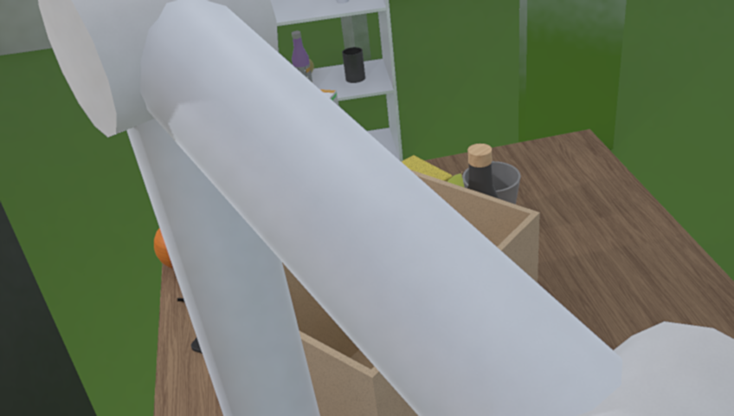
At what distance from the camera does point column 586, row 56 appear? 2.582 m
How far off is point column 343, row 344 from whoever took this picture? 0.982 m
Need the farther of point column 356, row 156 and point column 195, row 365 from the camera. Point column 195, row 365
